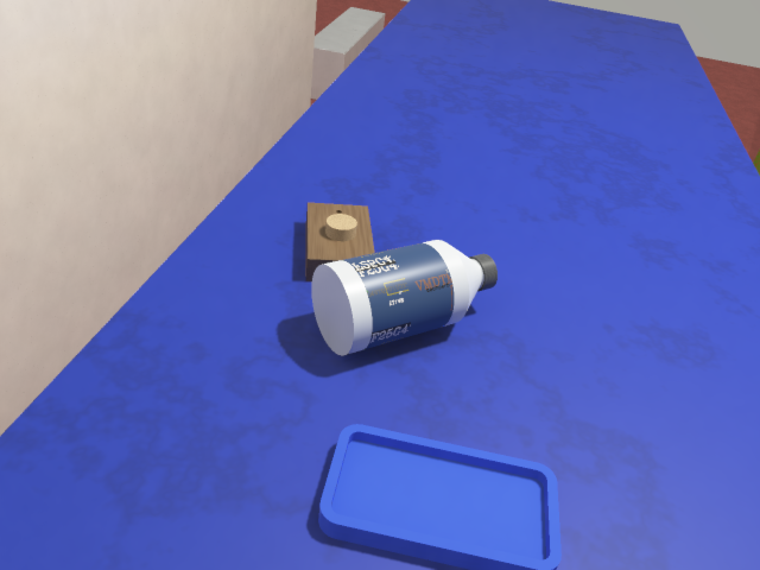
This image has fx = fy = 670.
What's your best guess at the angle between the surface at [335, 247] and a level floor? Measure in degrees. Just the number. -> 1
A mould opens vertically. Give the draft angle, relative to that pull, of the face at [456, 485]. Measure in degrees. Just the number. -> 90
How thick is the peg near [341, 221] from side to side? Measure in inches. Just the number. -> 1
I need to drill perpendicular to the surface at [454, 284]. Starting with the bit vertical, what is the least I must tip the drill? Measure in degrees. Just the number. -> 54
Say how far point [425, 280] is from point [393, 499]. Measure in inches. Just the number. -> 6
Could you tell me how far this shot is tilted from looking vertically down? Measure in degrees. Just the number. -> 54
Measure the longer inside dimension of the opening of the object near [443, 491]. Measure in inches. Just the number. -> 5
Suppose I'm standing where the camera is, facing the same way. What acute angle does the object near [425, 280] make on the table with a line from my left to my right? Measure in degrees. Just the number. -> 30
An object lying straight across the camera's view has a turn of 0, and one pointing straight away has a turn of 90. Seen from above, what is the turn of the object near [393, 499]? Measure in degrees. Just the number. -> 10
